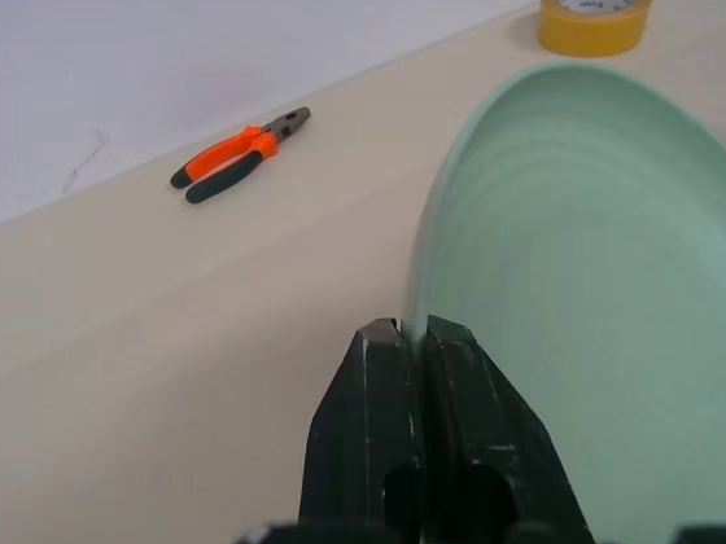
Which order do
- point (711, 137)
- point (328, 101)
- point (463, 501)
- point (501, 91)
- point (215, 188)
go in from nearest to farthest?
point (463, 501) < point (501, 91) < point (711, 137) < point (215, 188) < point (328, 101)

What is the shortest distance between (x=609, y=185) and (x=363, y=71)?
43.1cm

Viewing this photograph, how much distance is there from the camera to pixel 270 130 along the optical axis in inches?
18.13

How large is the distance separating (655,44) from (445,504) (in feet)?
1.92

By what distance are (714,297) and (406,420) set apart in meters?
0.17

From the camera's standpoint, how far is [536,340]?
0.13 m

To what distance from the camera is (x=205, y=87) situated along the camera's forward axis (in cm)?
48.0

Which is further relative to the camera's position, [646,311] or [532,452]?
[646,311]

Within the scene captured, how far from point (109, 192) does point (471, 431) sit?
1.605ft

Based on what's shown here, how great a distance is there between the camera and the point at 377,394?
0.07m

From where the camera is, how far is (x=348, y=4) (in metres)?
0.50

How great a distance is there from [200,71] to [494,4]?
0.34 m

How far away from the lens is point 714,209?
0.622 feet

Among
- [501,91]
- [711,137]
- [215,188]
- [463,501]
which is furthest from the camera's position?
[215,188]

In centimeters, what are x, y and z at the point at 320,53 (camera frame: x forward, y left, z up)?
(51.4, 4.2, 21.7)

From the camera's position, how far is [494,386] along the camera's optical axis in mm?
72

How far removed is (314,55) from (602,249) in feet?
1.40

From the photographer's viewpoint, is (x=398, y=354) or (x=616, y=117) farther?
(x=616, y=117)

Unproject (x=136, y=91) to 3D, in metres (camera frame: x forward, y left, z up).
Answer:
(0.457, 0.200, 0.160)

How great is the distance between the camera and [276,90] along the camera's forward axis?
1.682 ft

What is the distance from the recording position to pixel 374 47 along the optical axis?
0.54 meters

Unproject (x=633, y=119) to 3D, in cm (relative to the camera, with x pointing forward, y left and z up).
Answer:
(17.1, -9.0, 5.1)

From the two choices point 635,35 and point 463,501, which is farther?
point 635,35
